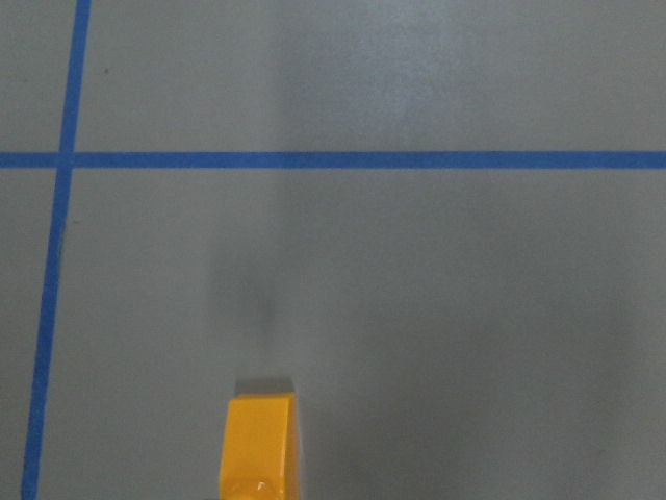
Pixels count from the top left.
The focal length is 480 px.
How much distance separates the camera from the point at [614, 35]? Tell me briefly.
26.9 cm or so.
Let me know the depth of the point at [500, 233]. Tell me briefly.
Roughly 26.2 cm.
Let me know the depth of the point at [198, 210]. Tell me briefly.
27.9 cm from the camera.
